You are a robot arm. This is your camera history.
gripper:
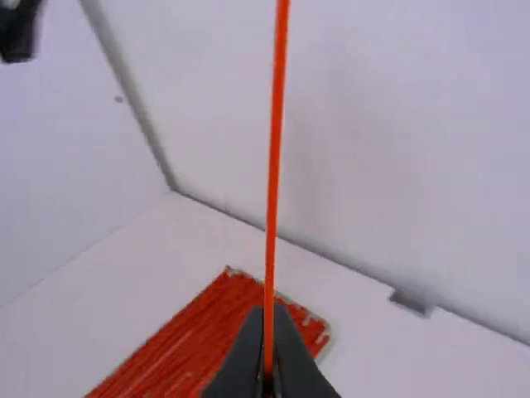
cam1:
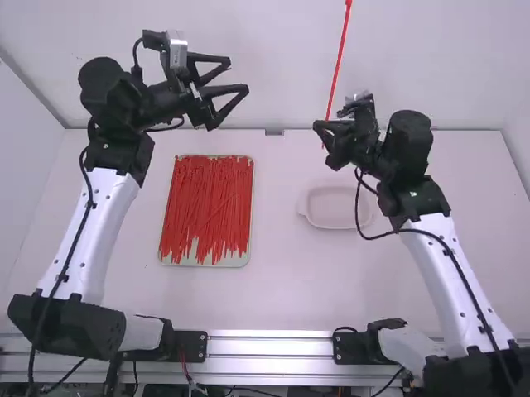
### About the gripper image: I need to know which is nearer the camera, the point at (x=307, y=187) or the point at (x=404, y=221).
the point at (x=404, y=221)

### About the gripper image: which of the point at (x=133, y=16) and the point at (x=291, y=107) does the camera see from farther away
the point at (x=133, y=16)

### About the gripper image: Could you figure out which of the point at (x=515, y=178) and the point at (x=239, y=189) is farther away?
the point at (x=239, y=189)

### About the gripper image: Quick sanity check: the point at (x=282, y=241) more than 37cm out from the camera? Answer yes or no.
yes

